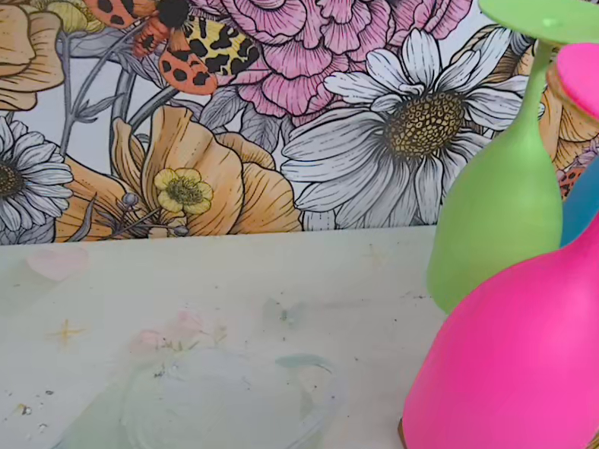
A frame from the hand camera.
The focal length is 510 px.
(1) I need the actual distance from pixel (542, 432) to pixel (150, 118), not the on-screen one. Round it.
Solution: It's about 48 centimeters.
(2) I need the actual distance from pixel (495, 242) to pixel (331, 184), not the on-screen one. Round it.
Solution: It's about 38 centimeters.
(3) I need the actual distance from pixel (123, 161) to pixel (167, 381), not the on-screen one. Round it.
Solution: It's about 23 centimeters.
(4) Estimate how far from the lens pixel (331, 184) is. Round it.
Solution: Maybe 65 centimeters.
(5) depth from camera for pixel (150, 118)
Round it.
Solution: Roughly 57 centimeters from the viewpoint.
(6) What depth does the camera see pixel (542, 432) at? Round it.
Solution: 18 centimeters.
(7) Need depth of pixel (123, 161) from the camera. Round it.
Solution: The depth is 59 centimeters.
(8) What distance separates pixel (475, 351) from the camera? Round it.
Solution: Close to 19 centimeters.
